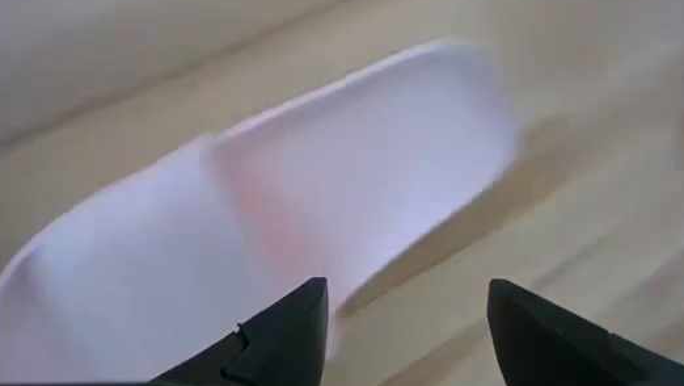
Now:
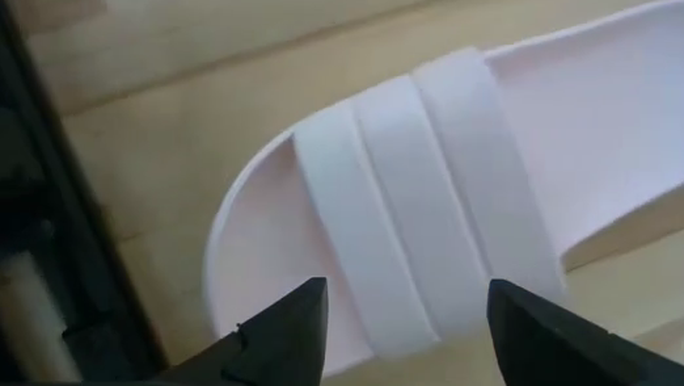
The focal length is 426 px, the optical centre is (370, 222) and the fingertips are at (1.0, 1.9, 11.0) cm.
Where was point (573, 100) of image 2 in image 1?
[331, 163]
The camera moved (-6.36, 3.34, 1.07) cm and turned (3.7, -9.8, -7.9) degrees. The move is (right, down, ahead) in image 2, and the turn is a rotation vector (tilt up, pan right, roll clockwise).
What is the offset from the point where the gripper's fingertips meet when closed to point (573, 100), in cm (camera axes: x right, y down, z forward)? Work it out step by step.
Same point in image 1: (331, 163)
Lens distortion: small
With the camera's turn undone = (331, 163) rotated by (-3.7, 9.8, 7.9) degrees = (410, 191)
Disparity in x = 410 - 573 = -163 px
Pixels from centre = 410 - 370 = 40 px
Depth = (focal length * move right - pixels from centre * move ahead) / disparity = (426 * (-6.36) - 40 * 1.07) / (-163) = (-2709.36 - 42.8) / (-163) = -2752.16 / (-163) = 16.9 cm
Right of the camera = (x - centre x) * depth / focal length = (573 - 370) * 16.9 / 426 = 8.1 cm
Down from the camera = (y - centre y) * depth / focal length = (100 - 222) * 16.9 / 426 = -4.8 cm
Offset = (right, down, depth) - fingertips = (8.1, -4.8, 16.9) - (1.0, 1.9, 11.0) = (7.1, -6.7, 5.9) cm
If I closed now, would that point be between the fingertips? no
